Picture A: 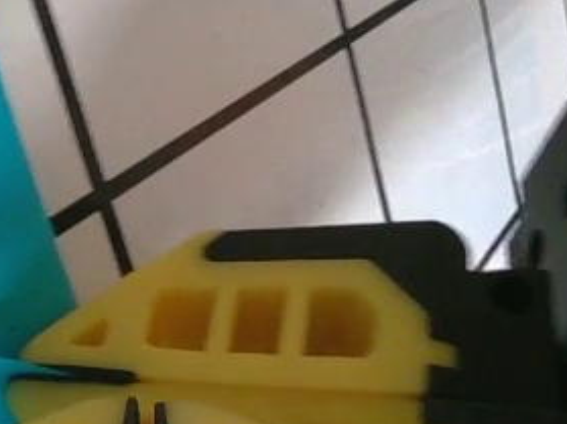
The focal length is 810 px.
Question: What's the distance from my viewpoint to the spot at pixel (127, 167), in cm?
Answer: ~15.2 cm

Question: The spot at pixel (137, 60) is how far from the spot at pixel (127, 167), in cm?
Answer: ~2.1 cm

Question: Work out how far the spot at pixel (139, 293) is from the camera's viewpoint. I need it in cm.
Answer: ~12.8 cm

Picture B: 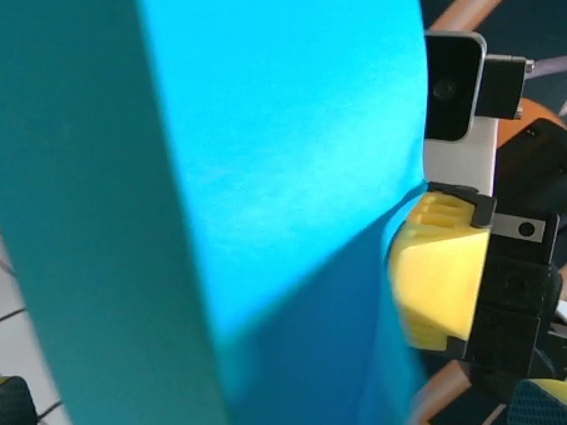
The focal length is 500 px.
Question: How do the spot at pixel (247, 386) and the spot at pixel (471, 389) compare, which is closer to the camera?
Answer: The spot at pixel (247, 386)

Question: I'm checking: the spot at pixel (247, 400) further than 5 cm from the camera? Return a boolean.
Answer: True

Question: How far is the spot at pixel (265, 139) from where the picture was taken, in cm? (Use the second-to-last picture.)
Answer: ~18.9 cm

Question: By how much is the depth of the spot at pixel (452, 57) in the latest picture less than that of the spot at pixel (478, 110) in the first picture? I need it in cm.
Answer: 10.2 cm

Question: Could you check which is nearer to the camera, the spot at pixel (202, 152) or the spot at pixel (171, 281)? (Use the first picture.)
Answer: The spot at pixel (171, 281)

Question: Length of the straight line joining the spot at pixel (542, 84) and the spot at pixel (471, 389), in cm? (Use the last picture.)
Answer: ~43.4 cm

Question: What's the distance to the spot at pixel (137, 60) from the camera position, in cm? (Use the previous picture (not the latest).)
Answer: ~15.3 cm

